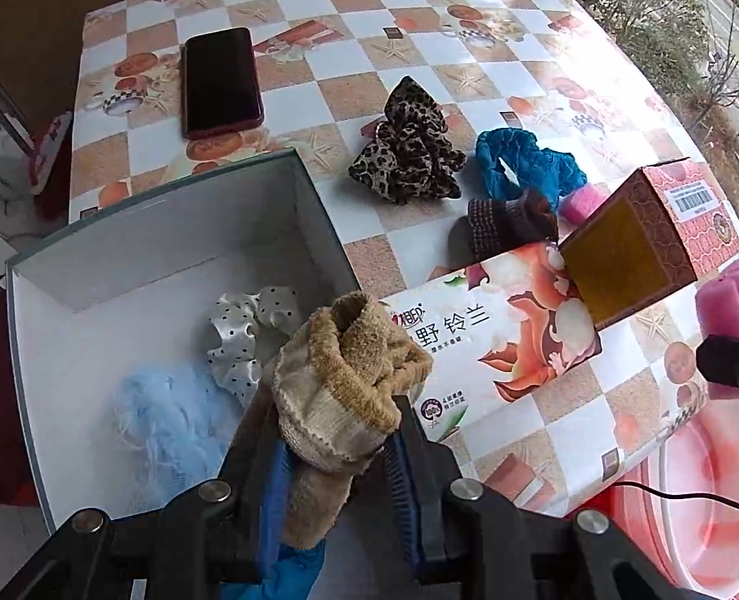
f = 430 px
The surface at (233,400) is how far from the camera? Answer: 0.276 m
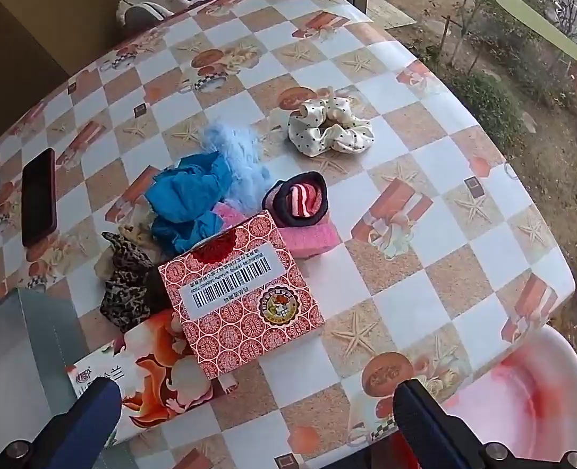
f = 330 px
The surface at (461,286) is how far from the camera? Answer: 0.314 m
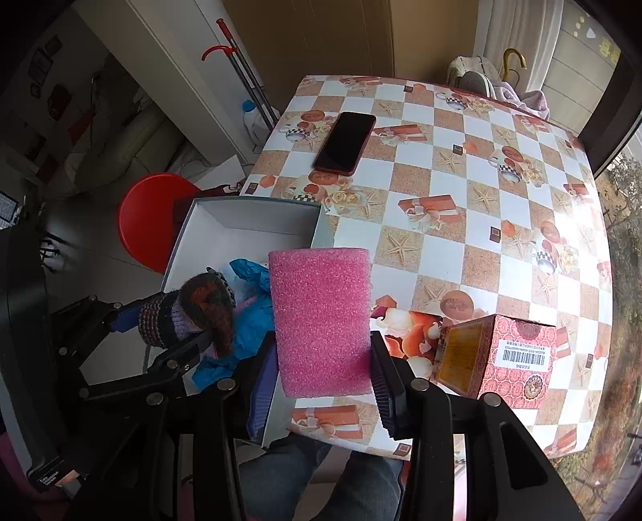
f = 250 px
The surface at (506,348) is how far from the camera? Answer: 0.152 m
